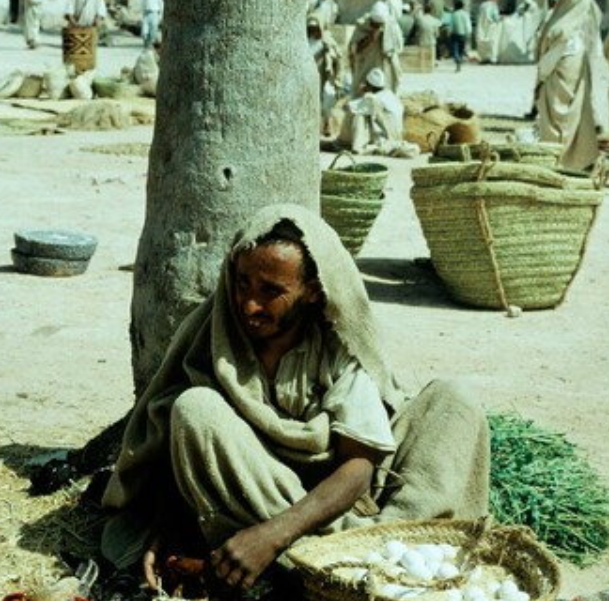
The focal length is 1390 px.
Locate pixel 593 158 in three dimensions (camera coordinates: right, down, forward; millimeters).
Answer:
(2791, -1372, 13603)

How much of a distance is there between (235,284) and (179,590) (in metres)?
0.88

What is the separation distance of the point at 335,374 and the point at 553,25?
1007cm

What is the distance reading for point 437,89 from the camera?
26322mm

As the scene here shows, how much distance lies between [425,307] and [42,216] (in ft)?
12.1

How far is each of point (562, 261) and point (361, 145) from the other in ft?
23.9

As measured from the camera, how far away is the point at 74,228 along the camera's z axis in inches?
401

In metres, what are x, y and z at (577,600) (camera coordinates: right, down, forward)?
(0.77, 0.85, 3.96)

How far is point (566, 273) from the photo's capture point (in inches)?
322

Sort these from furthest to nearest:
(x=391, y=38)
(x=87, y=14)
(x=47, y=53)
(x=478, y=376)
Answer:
1. (x=47, y=53)
2. (x=87, y=14)
3. (x=391, y=38)
4. (x=478, y=376)

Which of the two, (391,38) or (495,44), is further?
(495,44)

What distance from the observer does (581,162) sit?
1354 centimetres

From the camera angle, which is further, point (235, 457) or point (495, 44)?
point (495, 44)

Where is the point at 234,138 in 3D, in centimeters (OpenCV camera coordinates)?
(-24, -55, 474)

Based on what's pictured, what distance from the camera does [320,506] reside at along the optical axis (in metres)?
3.73

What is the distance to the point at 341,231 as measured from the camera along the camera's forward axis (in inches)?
360

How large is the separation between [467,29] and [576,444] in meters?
27.6

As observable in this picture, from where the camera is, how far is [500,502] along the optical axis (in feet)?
15.2

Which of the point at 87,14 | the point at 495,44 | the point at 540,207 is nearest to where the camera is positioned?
the point at 540,207

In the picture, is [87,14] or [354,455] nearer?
[354,455]

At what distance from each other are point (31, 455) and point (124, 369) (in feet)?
4.54

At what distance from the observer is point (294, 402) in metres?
3.95

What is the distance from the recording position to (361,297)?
3895 mm
